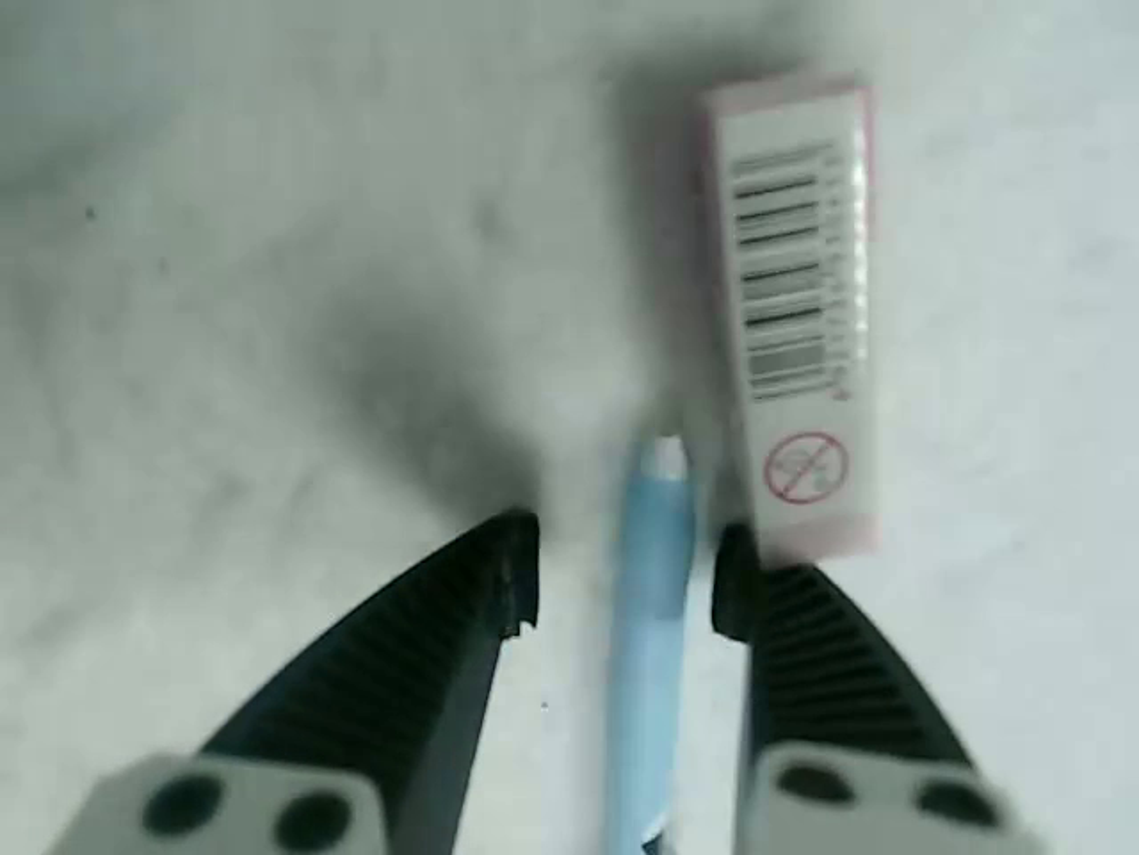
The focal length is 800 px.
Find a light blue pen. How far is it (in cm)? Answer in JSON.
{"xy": [650, 608], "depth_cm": 15.1}
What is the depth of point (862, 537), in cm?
13.2
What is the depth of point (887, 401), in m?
0.138
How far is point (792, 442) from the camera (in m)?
0.125
